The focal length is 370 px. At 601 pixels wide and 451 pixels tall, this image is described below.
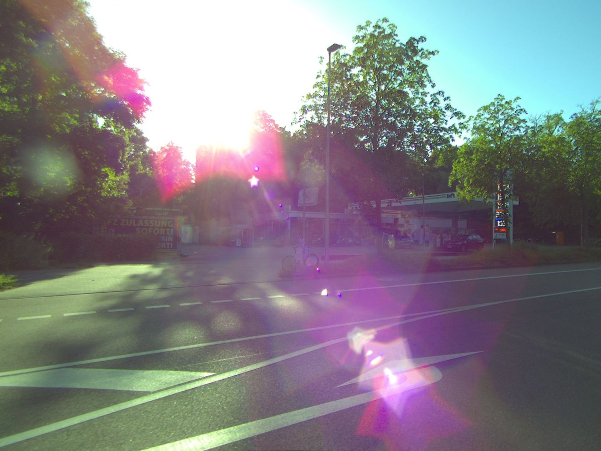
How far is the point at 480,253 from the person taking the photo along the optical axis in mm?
20573

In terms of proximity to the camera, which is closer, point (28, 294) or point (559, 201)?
point (28, 294)

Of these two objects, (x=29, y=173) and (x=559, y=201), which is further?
(x=559, y=201)

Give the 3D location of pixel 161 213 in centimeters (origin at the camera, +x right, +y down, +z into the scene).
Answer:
(-991, -82, 2624)

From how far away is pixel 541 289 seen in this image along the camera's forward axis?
9859 mm

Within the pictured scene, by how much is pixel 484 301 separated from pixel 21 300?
10226 mm

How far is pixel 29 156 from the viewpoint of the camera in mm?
18808

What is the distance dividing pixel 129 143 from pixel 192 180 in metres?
36.2

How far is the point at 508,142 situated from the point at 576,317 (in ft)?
49.8

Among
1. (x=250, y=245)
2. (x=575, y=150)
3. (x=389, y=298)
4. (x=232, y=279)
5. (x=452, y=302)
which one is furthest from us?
(x=250, y=245)

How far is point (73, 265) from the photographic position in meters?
14.6

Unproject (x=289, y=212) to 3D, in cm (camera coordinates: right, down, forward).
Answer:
(-138, -152, 4563)

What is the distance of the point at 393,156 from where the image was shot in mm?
15426

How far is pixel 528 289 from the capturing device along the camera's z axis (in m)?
9.80

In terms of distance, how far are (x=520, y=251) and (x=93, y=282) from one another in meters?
21.8

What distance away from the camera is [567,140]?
1130 inches

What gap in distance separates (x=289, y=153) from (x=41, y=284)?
174 ft

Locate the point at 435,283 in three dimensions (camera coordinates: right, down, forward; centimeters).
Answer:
(404, 168, 1118)

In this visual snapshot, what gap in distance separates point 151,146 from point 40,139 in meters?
63.1

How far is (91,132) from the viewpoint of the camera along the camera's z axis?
19.5m

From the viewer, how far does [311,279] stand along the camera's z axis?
12203 millimetres

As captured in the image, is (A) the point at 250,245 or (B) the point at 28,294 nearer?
(B) the point at 28,294

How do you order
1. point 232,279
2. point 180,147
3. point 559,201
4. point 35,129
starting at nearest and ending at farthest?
point 232,279 → point 35,129 → point 559,201 → point 180,147
